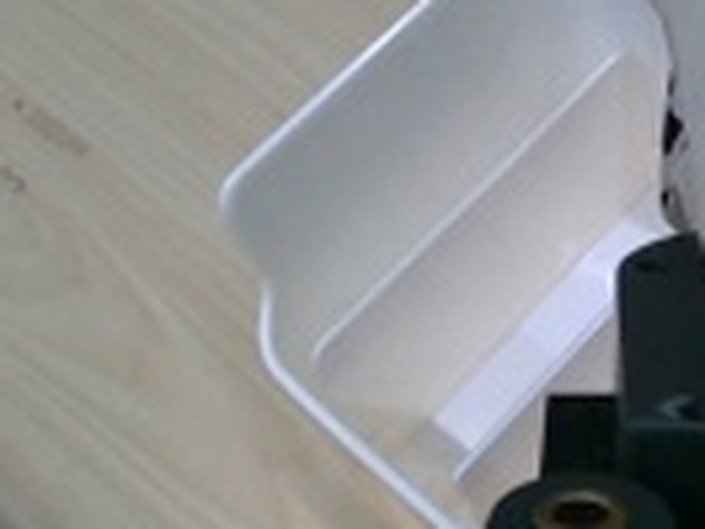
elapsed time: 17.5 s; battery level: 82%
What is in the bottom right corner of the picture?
Black gripper part
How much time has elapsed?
The elapsed time is 17.5 s.
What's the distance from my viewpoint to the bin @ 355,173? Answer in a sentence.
The bin @ 355,173 sits 0.331 m from the camera.
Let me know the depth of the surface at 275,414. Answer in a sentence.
Measured from the camera, the surface at 275,414 is 0.384 m away.
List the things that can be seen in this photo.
White plastic container, wood-grain surface, black gripper part
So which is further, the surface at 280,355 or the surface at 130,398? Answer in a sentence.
Between the surface at 280,355 and the surface at 130,398, the more distant from the lens is the surface at 130,398.
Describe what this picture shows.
A white plastic container with rounded corners sits on a light wood-grain surface, with part of a black gripper at the lower right.
